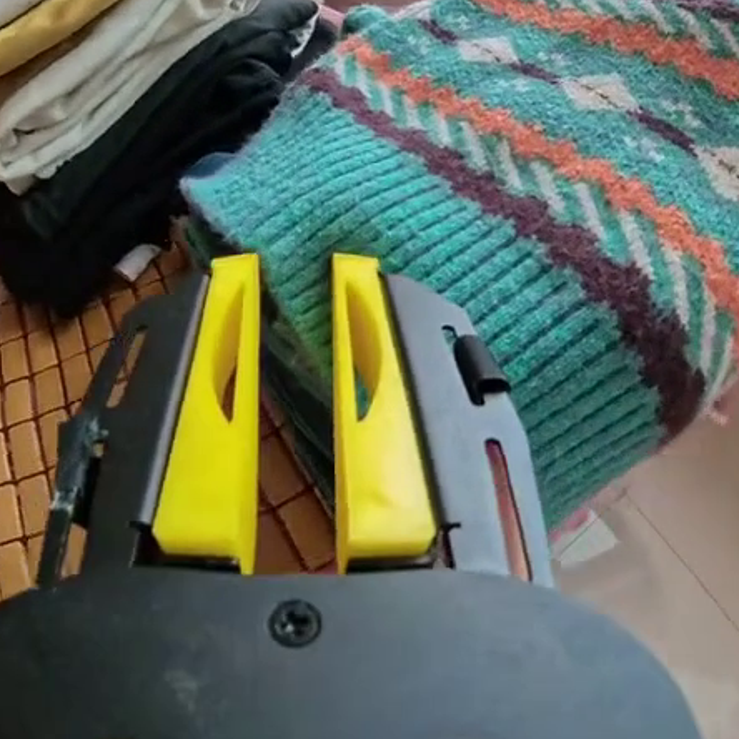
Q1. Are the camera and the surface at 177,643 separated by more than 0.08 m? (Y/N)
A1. N

